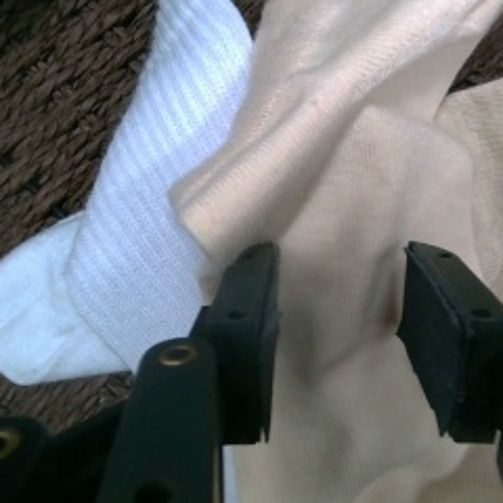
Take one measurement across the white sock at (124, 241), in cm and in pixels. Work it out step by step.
True size ~ 10.3 cm
Opposite edges: (33, 382), (250, 50)
Size in the image = sqrt((250 - 33)**2 + (382 - 50)**2) = 397 px
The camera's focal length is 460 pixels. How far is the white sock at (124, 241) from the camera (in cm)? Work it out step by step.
Distance from the camera = focal length * true size / size in the image = 460 * 10.3 / 397 = 11.9 cm
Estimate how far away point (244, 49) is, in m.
0.11
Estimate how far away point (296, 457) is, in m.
0.11
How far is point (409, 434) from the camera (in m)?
0.11
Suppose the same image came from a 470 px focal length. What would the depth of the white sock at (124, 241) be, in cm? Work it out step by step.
Distance from the camera = focal length * true size / size in the image = 470 * 10.3 / 397 = 12.2 cm
